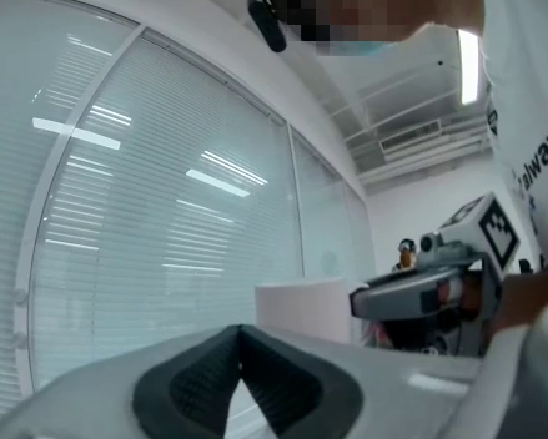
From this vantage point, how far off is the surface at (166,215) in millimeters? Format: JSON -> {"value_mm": 529}
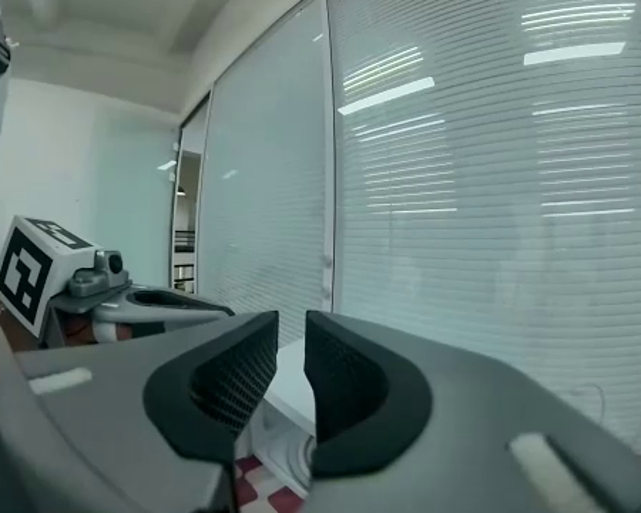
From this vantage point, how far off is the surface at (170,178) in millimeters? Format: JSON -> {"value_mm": 1961}
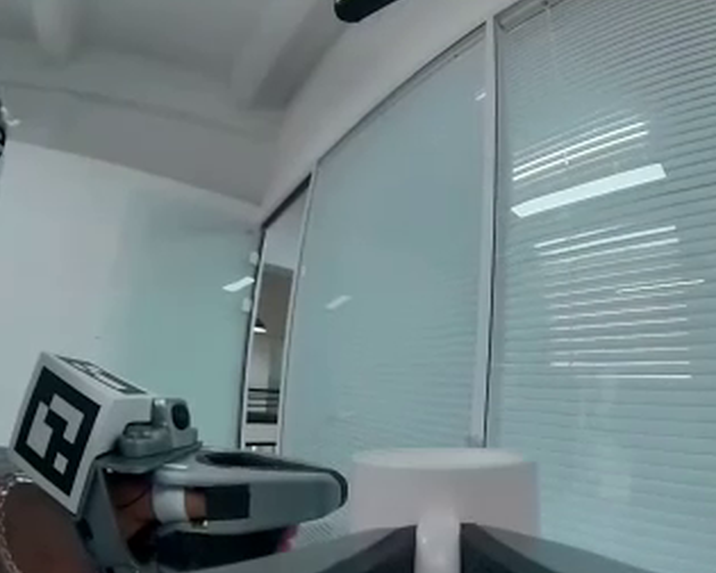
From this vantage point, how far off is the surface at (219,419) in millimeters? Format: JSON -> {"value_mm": 2367}
